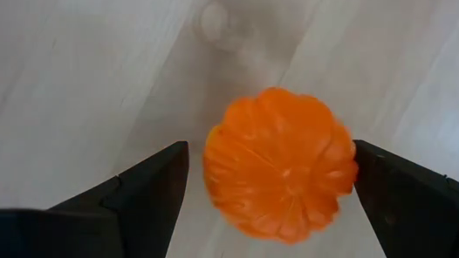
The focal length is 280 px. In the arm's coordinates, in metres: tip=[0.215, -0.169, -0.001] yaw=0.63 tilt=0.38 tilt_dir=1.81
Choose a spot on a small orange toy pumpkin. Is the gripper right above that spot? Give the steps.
Small orange toy pumpkin: at (279, 165)
Going straight down, the gripper lands at: (262, 153)
Offset right in the image ≈ 0.001 m
Offset up in the image ≈ 0.001 m
Image right, in the arm's axes = (cos(yaw), sin(yaw)) = (cos(0.63), sin(0.63)) = (0.808, 0.589)
Image up, in the arm's axes = (-sin(yaw), cos(yaw)) = (-0.589, 0.808)
Move = offset right * image right + offset up * image up = 0.001 * (0.808, 0.589) + 0.001 * (-0.589, 0.808) = (0.000, 0.001) m
New position = tip + move = (0.215, -0.169) + (0.000, 0.001) = (0.215, -0.168) m
Length of the move = sqrt(0.000^2 + 0.001^2) = 0.001 m
Lined up (within 0.02 m)? 0.001 < 0.02, so yes
